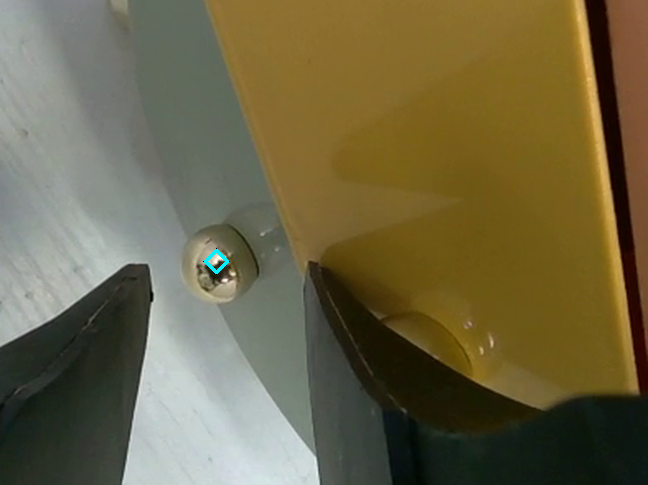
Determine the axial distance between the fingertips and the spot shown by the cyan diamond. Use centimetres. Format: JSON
{"result_cm": 2.1}

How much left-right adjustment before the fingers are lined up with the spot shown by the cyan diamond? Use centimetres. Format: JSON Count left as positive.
{"left_cm": 0.4}

